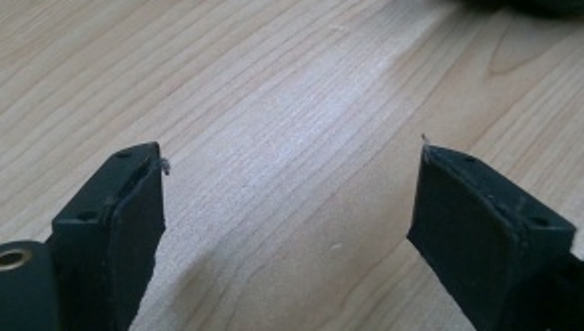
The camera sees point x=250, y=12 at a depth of 7 in.
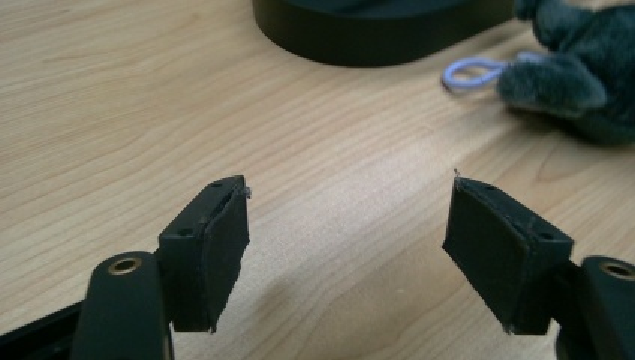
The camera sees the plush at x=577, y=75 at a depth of 5 in.
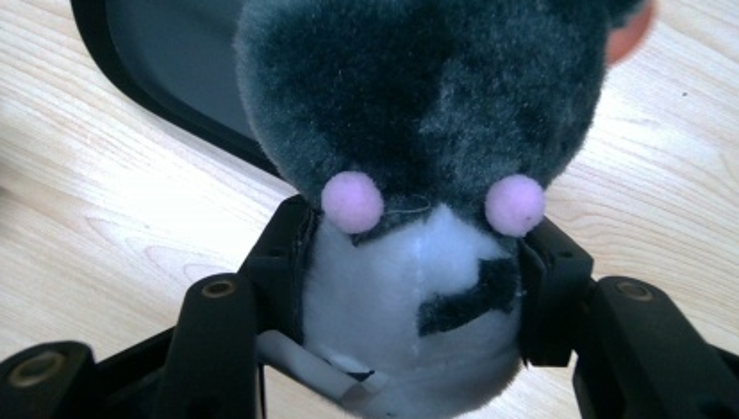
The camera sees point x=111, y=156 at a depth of 10 in.
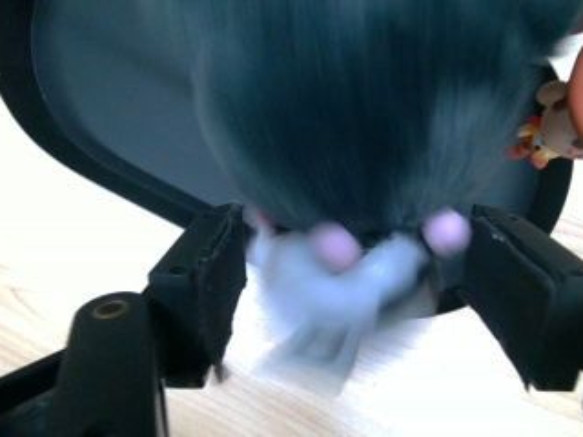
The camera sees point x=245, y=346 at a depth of 9 in.
